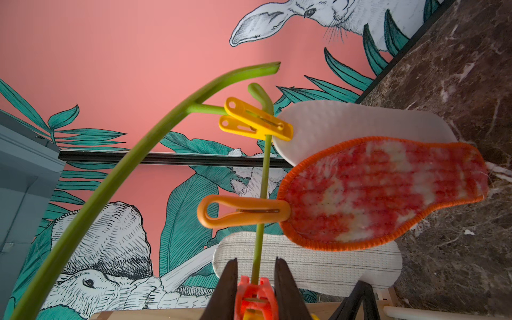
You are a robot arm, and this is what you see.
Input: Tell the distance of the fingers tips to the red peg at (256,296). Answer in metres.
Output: The fingertips are 0.012 metres from the red peg at (256,296).
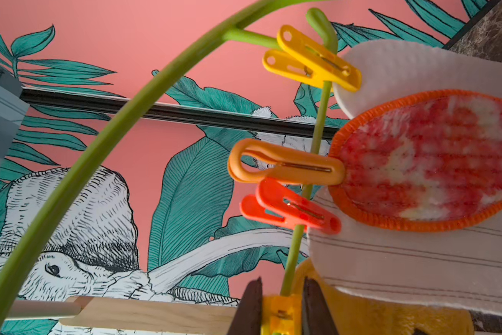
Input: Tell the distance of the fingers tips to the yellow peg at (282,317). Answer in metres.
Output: The fingertips are 0.023 metres from the yellow peg at (282,317).
